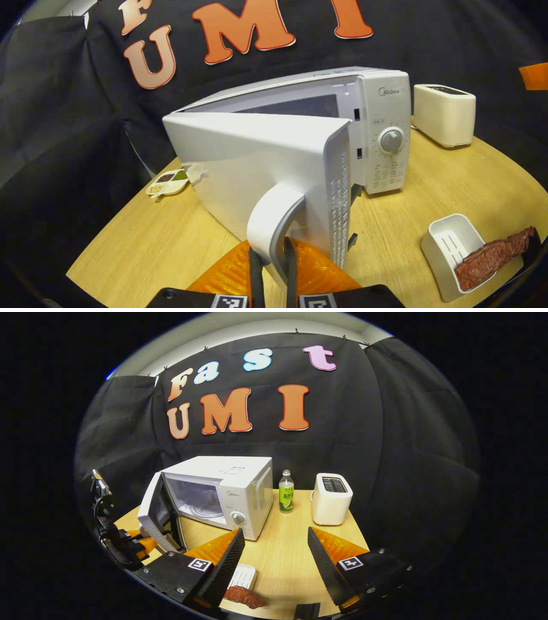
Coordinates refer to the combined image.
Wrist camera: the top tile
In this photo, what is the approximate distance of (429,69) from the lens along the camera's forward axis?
58.5 centimetres

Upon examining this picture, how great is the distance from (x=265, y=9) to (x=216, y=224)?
808 millimetres

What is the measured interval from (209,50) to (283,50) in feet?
0.955

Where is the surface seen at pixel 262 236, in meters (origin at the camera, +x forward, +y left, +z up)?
(0.104, 0.006, -0.052)

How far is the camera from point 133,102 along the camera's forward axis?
866mm

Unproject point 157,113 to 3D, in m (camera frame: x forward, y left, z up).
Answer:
(0.883, 0.589, 0.230)

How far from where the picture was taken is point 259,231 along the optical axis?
0.106 metres

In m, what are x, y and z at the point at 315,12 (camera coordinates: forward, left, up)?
(0.563, -0.159, 0.592)

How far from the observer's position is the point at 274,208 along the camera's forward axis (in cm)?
11.2

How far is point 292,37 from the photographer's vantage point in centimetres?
63.1

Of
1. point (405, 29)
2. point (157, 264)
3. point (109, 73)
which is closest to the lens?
point (157, 264)

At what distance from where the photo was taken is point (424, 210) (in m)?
0.278

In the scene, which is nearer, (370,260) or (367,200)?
(370,260)

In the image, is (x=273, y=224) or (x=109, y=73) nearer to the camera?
(x=273, y=224)

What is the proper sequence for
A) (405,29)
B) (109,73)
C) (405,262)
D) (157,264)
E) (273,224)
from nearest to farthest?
(273,224), (405,262), (157,264), (405,29), (109,73)

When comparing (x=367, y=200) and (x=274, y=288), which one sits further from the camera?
(x=367, y=200)

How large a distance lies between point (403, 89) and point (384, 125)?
0.072 metres

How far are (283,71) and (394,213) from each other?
2.157 ft

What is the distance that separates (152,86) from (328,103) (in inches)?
33.92

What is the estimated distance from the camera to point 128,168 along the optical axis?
905 millimetres

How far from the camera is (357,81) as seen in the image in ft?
0.880

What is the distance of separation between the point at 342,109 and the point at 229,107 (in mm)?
184

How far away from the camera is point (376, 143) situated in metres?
0.300
